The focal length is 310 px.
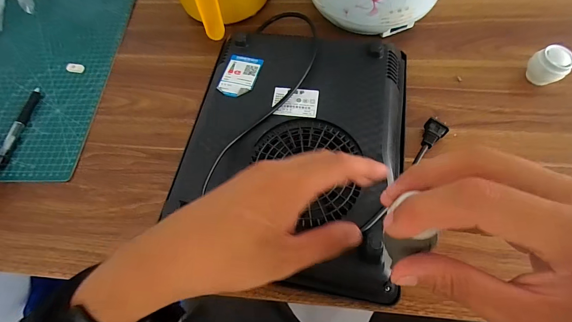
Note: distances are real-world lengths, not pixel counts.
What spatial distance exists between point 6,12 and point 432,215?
77.7 centimetres

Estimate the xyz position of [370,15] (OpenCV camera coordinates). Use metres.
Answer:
(0.121, -0.208, 0.437)

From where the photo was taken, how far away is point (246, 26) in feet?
1.61

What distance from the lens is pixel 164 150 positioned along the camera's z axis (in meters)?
0.42

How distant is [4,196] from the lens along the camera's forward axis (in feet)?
1.32

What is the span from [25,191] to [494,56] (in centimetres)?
68.1

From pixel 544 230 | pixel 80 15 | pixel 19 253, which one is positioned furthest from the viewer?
pixel 80 15

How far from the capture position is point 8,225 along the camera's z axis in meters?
0.39

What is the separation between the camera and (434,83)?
43.3cm

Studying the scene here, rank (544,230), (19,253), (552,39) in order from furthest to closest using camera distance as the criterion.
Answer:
(552,39)
(19,253)
(544,230)

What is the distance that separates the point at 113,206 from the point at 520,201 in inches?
16.31

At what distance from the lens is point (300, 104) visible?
372mm

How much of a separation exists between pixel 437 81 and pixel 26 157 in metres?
0.59

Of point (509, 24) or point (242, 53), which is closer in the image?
point (242, 53)

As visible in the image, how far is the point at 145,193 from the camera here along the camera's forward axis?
39.7 centimetres

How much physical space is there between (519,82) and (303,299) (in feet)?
1.36

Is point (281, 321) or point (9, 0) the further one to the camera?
point (9, 0)

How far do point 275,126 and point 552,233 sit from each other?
0.28 m

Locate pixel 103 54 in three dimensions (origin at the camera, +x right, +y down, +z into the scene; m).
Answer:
(-0.306, -0.178, 0.510)

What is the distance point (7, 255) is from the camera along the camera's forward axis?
35.9 centimetres

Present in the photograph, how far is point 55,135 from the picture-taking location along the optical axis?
441mm

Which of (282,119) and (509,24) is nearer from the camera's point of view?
(282,119)

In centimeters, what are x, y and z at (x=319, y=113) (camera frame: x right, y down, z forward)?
(4.0, -5.7, 36.5)
